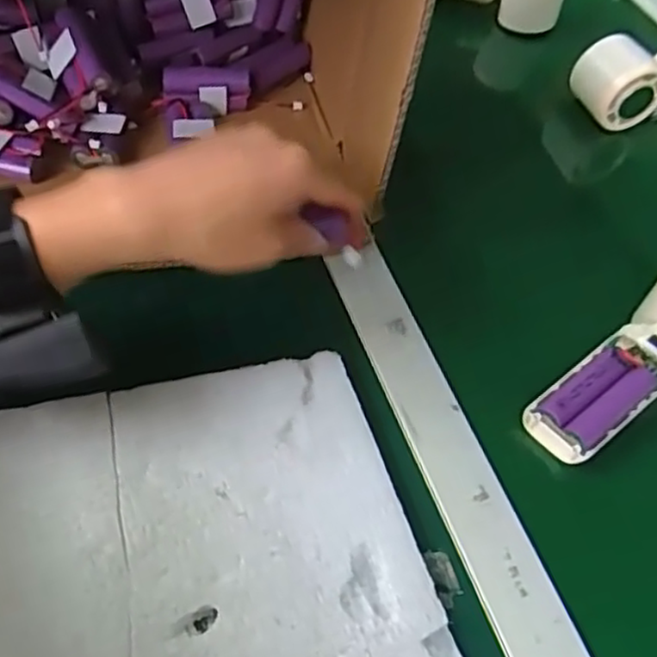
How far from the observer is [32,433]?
35.2cm

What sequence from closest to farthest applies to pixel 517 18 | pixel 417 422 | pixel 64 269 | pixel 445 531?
pixel 64 269
pixel 445 531
pixel 417 422
pixel 517 18

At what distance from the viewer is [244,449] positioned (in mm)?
366

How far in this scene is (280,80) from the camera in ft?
1.894

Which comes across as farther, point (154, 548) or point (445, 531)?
point (445, 531)

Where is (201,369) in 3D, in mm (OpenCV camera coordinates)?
(-76, 25, 395)

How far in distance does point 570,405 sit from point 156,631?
0.878ft

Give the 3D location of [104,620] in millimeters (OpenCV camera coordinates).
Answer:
(-106, 139, 298)

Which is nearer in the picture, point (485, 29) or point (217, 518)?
point (217, 518)

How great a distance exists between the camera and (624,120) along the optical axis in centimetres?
63.0

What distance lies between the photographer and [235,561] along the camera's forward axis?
326 millimetres

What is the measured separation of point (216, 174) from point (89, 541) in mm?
193

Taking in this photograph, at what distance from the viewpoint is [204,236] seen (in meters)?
0.343

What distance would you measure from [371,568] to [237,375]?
134 mm

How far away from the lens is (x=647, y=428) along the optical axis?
510 mm

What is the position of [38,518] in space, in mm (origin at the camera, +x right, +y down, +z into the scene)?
(-147, 96, 320)

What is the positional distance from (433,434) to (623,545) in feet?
0.602

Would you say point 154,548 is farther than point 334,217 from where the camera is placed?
No

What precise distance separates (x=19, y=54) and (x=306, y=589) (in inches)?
16.89

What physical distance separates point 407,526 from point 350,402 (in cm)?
8.0

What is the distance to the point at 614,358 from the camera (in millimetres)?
435

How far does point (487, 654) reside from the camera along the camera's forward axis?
1.080ft

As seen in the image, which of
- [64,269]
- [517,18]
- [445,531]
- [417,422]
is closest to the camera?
[64,269]
